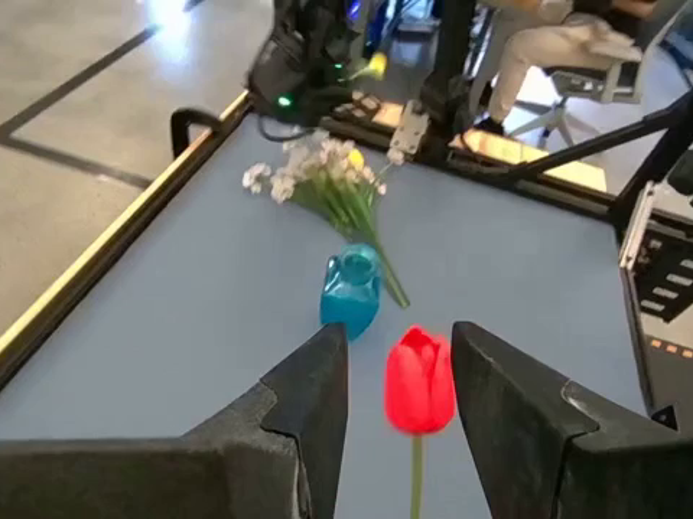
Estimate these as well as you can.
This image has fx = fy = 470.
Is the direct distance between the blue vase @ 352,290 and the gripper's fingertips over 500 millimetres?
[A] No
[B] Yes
[A]

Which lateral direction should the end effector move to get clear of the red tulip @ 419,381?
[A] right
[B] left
[B]

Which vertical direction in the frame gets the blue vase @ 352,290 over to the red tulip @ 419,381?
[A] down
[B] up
[A]

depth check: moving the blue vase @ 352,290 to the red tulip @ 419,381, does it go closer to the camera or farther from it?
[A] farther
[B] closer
[B]

